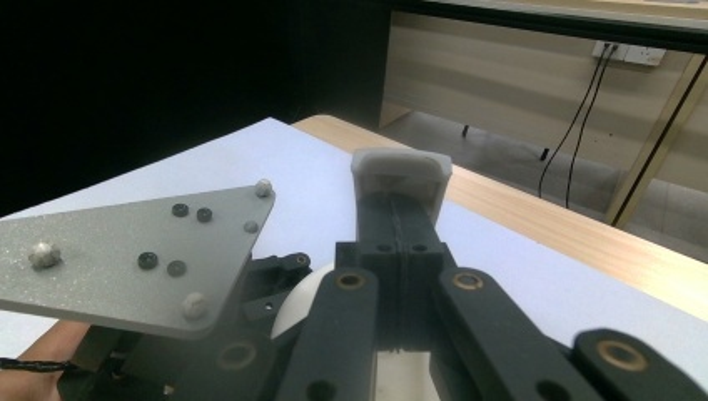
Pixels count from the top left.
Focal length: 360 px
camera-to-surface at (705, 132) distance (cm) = 105.4
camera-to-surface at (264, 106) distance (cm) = 92.2
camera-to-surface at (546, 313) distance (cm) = 26.3
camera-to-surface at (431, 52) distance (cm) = 143.2
